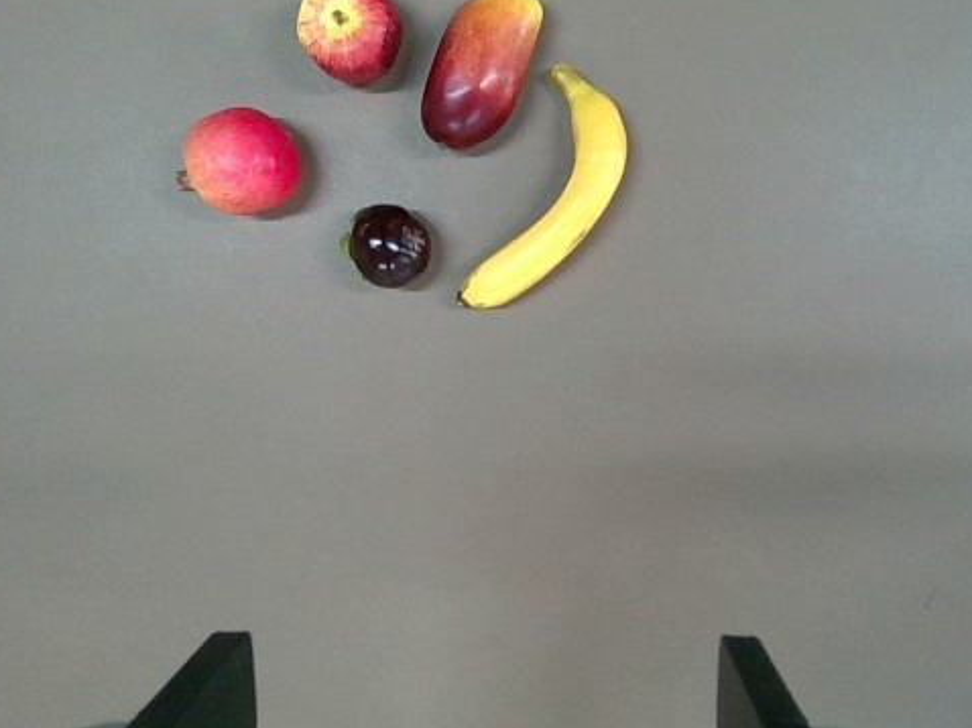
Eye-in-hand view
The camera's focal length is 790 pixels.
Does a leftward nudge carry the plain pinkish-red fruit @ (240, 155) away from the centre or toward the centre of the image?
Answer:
Away from the centre
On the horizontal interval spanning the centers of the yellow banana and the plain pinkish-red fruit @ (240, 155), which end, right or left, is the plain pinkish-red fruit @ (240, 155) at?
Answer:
Left
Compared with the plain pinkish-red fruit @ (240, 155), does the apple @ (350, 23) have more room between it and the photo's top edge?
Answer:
No
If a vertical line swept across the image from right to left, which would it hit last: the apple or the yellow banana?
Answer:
The apple
